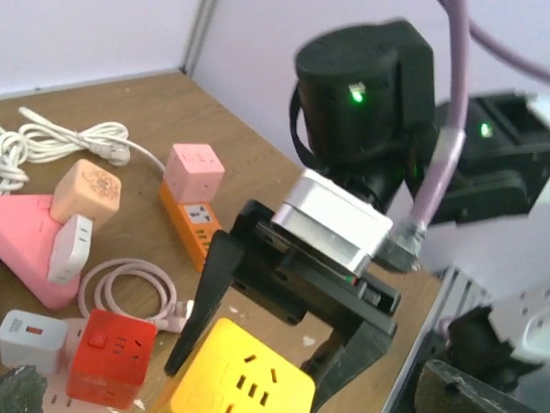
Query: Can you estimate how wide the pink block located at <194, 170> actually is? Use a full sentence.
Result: Edge to edge, the pink block located at <194, 170> spans 8.5 cm.
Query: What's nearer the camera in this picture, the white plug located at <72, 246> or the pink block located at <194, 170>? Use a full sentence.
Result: Between the white plug located at <72, 246> and the pink block located at <194, 170>, the lens is nearest to the white plug.
